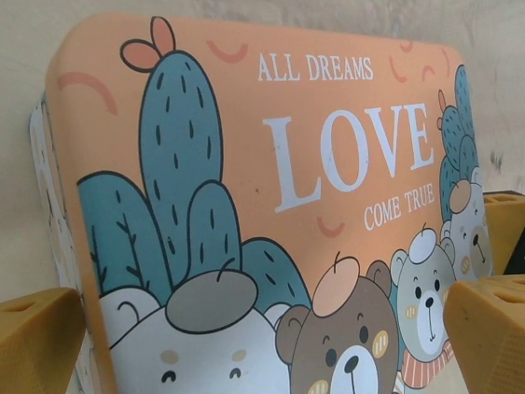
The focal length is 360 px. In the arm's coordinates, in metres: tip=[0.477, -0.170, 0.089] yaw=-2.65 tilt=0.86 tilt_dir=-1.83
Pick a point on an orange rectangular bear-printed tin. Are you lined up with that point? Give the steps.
Orange rectangular bear-printed tin: pixel (262, 190)
Spot straight below the gripper: (260, 300)
Gap right in the image ≈ -0.004 m
Gap up in the image ≈ 0.028 m
Image right, in the arm's axes = (cos(yaw), sin(yaw)) = (cos(-2.65), sin(-2.65)) = (-0.882, -0.472)
Image up, in the arm's axes = (-sin(yaw), cos(yaw)) = (0.472, -0.882)
Move = gap right × image right + gap up × image up = -0.004 × (-0.882, -0.472) + 0.028 × (0.472, -0.882) = (0.017, -0.023) m
New position = tip + move = (0.477, -0.170) + (0.017, -0.023) = (0.494, -0.193) m
Distance to move = √(0.017² + (-0.023)²) = 0.029 m
Lined up (within 0.02 m)? 0.029 ≥ 0.02, so no
